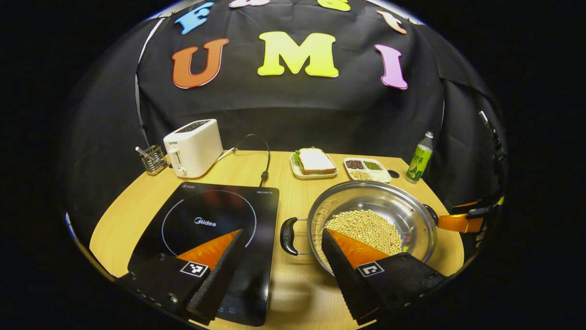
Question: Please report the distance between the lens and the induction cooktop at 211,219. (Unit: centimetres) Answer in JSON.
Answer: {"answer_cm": 24.1}

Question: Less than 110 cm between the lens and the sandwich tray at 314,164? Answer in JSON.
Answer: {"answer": true}

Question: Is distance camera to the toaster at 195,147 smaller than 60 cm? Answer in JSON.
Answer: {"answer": true}

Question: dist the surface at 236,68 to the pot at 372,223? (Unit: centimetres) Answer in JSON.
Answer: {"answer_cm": 78.2}

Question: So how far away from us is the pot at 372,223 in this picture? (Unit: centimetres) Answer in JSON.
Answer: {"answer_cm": 27.2}

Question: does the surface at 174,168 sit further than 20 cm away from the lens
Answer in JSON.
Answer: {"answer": true}

